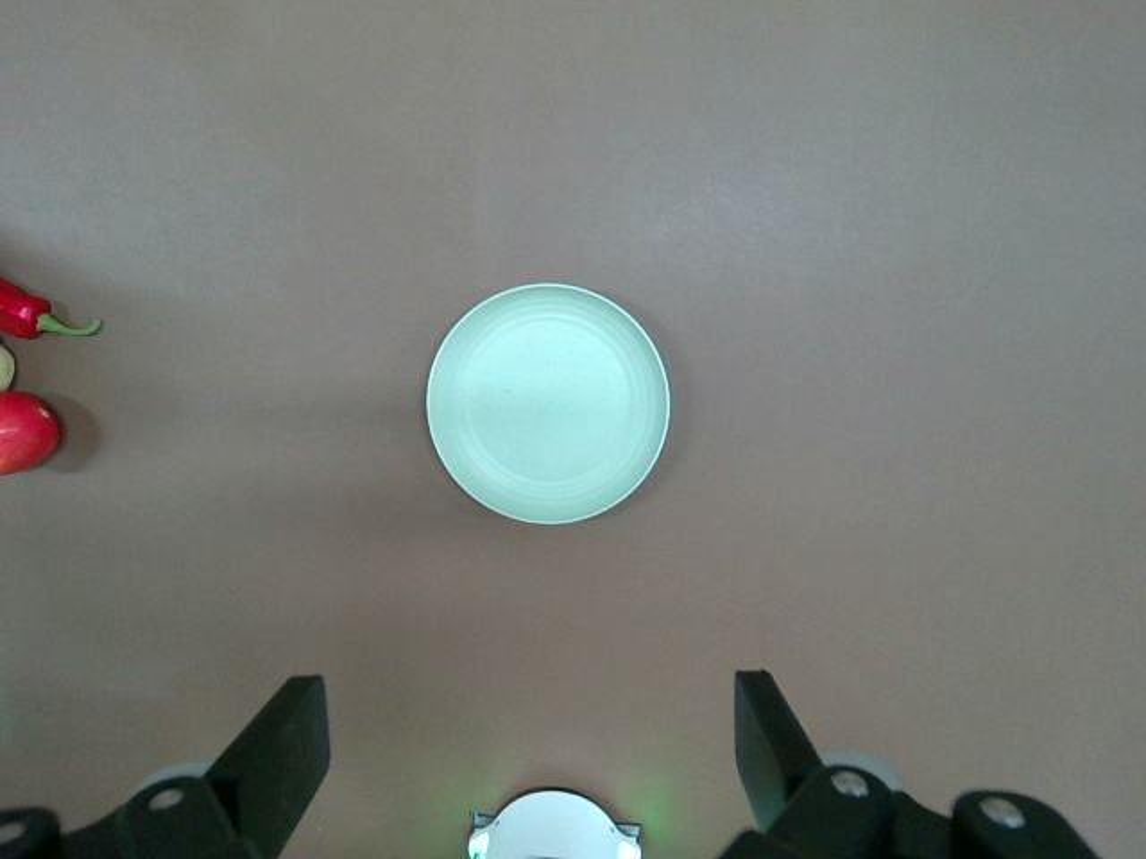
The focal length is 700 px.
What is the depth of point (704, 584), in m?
0.694
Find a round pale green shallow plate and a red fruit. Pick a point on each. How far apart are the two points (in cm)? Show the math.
Round pale green shallow plate: pixel (547, 394), depth ≈ 65.3 cm
Red fruit: pixel (29, 428), depth ≈ 63.4 cm
Difference in the image plane ≈ 47.9 cm
Depth difference = 65.3 - 63.4 = 1.9 cm
Distance = sqrt(difference in the image plane^2 + depth difference^2) = sqrt(47.9^2 + 1.9^2) = 47.9 cm
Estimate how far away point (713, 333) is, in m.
0.641
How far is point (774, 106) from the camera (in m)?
0.598
